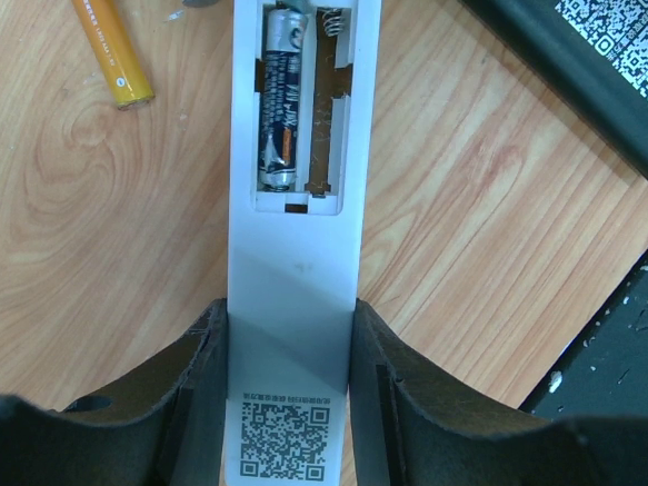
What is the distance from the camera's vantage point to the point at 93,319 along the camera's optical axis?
14.7 centimetres

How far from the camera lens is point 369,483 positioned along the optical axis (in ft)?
0.316

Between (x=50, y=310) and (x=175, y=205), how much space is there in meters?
0.052

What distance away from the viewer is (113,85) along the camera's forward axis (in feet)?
0.413

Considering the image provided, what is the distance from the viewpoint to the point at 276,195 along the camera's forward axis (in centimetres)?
12.2

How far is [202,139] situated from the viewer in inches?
5.44

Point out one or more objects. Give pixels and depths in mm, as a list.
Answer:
- table (482, 205): 151 mm
- white remote (293, 261): 125 mm

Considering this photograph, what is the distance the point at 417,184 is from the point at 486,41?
1.74 inches

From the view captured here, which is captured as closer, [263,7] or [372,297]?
[263,7]

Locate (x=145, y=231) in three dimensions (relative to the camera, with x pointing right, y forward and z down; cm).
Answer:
(-5.4, 14.2, -0.3)

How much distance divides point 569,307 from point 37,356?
0.174 meters

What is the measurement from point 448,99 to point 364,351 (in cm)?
7.9

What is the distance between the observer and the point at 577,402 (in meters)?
0.169

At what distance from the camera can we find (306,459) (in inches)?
5.26

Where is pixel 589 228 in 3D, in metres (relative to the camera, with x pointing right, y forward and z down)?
(0.084, 0.156, -0.004)

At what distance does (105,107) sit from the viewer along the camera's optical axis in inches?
5.26

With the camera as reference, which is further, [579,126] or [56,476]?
[579,126]

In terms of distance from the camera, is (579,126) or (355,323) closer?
(355,323)
